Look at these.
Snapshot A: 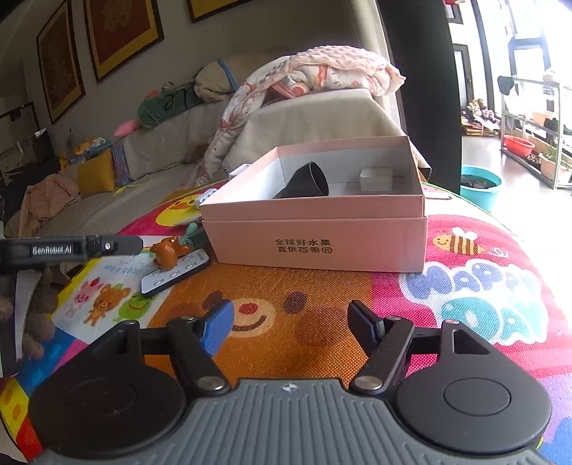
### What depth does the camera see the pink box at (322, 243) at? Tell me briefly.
The pink box at (322, 243) sits about 8.4 inches away.

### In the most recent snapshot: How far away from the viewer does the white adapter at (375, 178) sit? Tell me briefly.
It's 12.9 inches away.

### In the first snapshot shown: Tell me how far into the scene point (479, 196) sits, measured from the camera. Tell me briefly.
It's about 40.5 inches away.

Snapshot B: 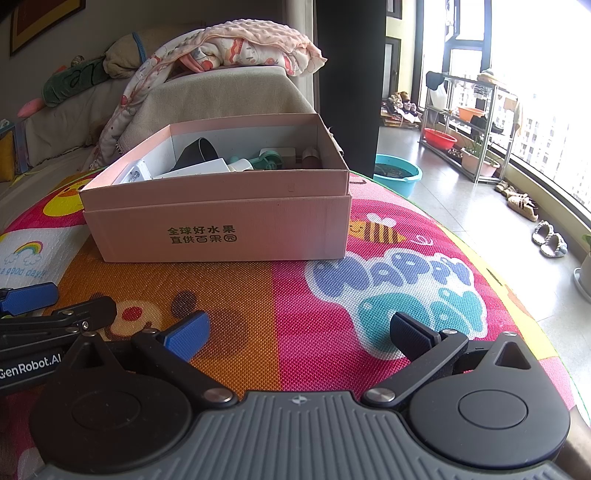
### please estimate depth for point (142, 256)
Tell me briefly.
Maybe 7.5 inches.

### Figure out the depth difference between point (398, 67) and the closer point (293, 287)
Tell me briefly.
I'd say 103.2 inches.

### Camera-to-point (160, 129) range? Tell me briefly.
Somewhere near 16.1 inches.

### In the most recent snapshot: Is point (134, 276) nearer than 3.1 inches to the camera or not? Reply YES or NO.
NO

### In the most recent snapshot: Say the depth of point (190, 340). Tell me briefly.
About 4.0 inches.

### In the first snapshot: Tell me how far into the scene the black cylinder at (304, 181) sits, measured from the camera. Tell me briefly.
Its depth is about 12.8 inches.

